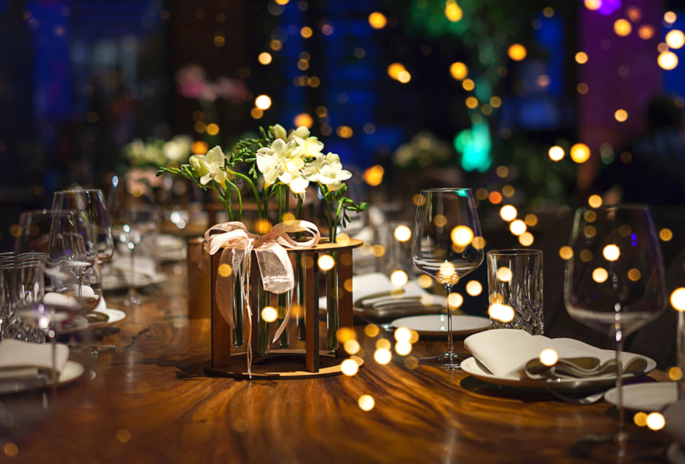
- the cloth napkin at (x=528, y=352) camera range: 4.0 feet
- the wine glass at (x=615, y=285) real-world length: 0.8 feet
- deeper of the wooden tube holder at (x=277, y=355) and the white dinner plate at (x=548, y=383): the wooden tube holder
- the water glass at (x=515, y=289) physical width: 0.2 feet
